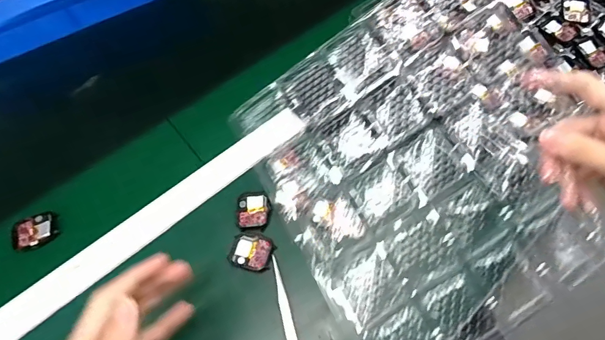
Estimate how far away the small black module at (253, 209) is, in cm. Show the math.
Edge pixels: (253, 193), (253, 229)
Physical span ~ 4.3 cm
Apparent span = 229 - 193 = 36 px
Focal length ~ 380 px
Depth = focal length * physical span / apparent span = 380 * 4.3 / 36 = 45.4 cm
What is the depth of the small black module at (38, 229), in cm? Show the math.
Edge pixels: (11, 240), (58, 224)
Physical span ~ 5.7 cm
Apparent span = sqrt((58 - 11)**2 + (240 - 224)**2) = 50 px
Depth = focal length * physical span / apparent span = 380 * 5.7 / 50 = 43.3 cm
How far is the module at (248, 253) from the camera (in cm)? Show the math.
Edge pixels: (229, 253), (273, 253)
Physical span ~ 4.9 cm
Apparent span = 273 - 229 = 44 px
Depth = focal length * physical span / apparent span = 380 * 4.9 / 44 = 42.3 cm
